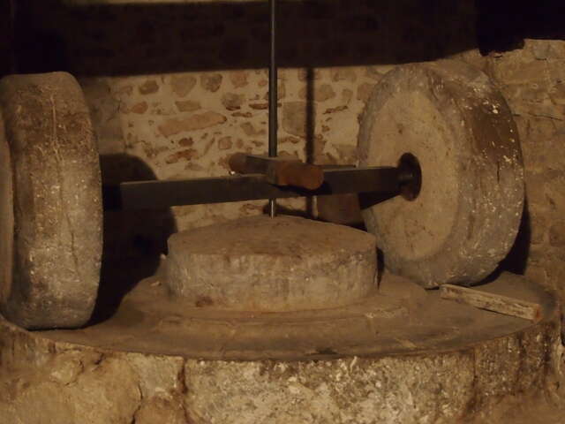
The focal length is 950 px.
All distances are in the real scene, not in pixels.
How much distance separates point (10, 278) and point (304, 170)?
51.1 inches

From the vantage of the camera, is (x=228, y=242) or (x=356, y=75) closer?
(x=228, y=242)

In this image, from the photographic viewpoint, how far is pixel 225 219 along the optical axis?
18.4 feet

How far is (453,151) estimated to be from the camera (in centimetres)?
423

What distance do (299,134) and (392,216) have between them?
1.13 m

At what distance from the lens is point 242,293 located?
404 cm

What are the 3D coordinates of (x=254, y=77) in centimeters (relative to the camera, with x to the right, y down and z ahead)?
(-16, -78, 554)

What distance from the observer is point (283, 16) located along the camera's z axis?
219 inches

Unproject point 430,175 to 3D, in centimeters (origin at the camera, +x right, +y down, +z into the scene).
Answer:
(69, -17, 444)

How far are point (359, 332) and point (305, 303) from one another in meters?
0.32

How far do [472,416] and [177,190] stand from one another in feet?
5.14

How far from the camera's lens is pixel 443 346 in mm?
3691

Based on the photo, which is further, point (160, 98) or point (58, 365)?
point (160, 98)

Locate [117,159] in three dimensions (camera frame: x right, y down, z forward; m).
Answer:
(-0.93, -0.30, 5.36)

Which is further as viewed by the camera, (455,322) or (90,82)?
(90,82)

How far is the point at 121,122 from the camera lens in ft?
17.6

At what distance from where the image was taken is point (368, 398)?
357cm

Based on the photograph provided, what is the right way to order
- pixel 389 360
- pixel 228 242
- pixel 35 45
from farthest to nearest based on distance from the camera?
pixel 35 45 > pixel 228 242 > pixel 389 360

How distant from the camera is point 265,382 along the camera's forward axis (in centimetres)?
352

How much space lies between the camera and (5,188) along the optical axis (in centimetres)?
381

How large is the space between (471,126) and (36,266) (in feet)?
6.30

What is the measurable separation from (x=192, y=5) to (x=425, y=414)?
281 centimetres

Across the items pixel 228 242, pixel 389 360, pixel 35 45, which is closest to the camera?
pixel 389 360
